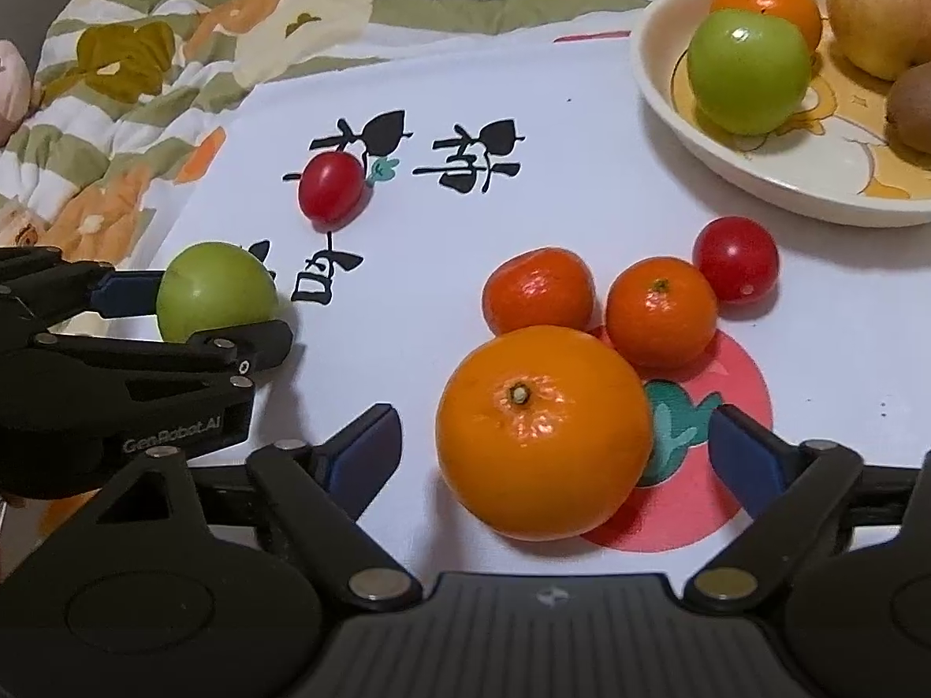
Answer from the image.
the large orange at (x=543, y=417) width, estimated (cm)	4.8
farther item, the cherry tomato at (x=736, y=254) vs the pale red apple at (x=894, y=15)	pale red apple
